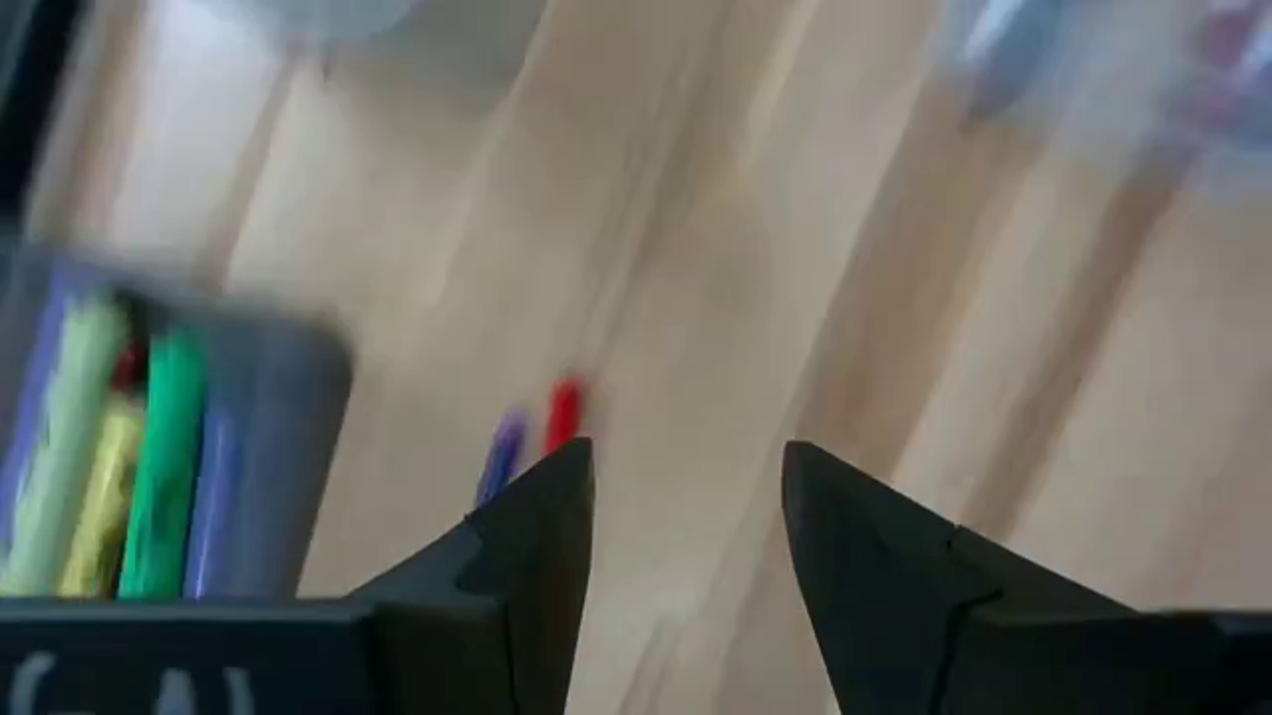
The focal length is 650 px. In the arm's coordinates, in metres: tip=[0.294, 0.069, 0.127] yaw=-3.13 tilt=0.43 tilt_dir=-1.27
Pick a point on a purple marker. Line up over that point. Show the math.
Purple marker: at (499, 455)
Spot straight below the gripper: (715, 439)
Offset right in the image ≈ -0.079 m
Offset up in the image ≈ -0.006 m
Image right, in the arm's axes = (cos(yaw), sin(yaw)) = (cos(-3.13), sin(-3.13)) = (-1.000, -0.012)
Image up, in the arm's axes = (-sin(yaw), cos(yaw)) = (0.012, -1.000)
Move = offset right × image right + offset up × image up = -0.079 × (-1.000, -0.012) + (-0.006) × (0.012, -1.000) = (0.079, 0.007) m
Goal = tip + move = (0.294, 0.069) + (0.079, 0.007) = (0.373, 0.076) m
Distance to move = √(0.079² + 0.007²) = 0.079 m
Lined up already (within 0.02 m)? 0.079 ≥ 0.02, so no
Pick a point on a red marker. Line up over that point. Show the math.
Red marker: at (561, 410)
Spot straight below the gripper: (715, 439)
Offset right in the image ≈ -0.055 m
Offset up in the image ≈ 0.011 m
Image right, in the arm's axes = (cos(yaw), sin(yaw)) = (cos(-3.13), sin(-3.13)) = (-1.000, -0.012)
Image up, in the arm's axes = (-sin(yaw), cos(yaw)) = (0.012, -1.000)
Move = offset right × image right + offset up × image up = -0.055 × (-1.000, -0.012) + 0.011 × (0.012, -1.000) = (0.055, -0.010) m
Goal = tip + move = (0.294, 0.069) + (0.055, -0.010) = (0.349, 0.059) m
Distance to move = √(0.055² + (-0.010)²) = 0.056 m
Lined up already (within 0.02 m)? 0.056 ≥ 0.02, so no
